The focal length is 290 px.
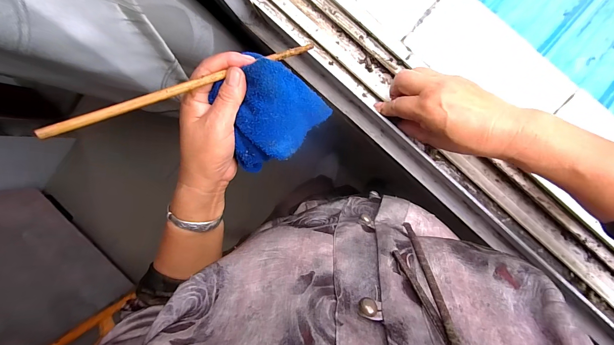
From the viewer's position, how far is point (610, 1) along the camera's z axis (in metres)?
0.789

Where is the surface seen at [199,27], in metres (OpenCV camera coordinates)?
(-0.159, -0.214, 0.432)

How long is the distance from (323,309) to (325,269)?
3.6 centimetres

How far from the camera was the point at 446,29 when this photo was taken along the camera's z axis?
1.201ft

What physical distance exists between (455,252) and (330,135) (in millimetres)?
1032

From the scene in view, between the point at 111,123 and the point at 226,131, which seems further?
the point at 111,123

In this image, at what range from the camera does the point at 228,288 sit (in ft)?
0.677

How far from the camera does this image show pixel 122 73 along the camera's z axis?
0.386 m

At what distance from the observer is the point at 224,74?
25.0 cm

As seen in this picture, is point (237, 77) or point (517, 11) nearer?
point (237, 77)

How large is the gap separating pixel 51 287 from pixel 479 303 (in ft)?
5.061

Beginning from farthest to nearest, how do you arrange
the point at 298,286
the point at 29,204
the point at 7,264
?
the point at 29,204 → the point at 7,264 → the point at 298,286

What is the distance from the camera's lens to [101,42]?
331mm

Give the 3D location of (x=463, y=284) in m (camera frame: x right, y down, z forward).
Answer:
(0.105, 0.075, 0.195)

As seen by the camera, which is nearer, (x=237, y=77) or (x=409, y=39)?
(x=237, y=77)

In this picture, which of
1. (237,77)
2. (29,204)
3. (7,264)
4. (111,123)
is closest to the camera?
(237,77)

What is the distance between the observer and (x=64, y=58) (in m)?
0.321

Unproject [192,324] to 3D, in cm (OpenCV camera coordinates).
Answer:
(-7.4, 9.8, 18.9)

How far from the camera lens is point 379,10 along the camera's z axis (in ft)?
1.216

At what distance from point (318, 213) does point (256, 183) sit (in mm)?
976

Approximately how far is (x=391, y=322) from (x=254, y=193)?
1113 mm

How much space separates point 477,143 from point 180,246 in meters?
0.301

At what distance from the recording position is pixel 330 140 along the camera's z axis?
1.237 m
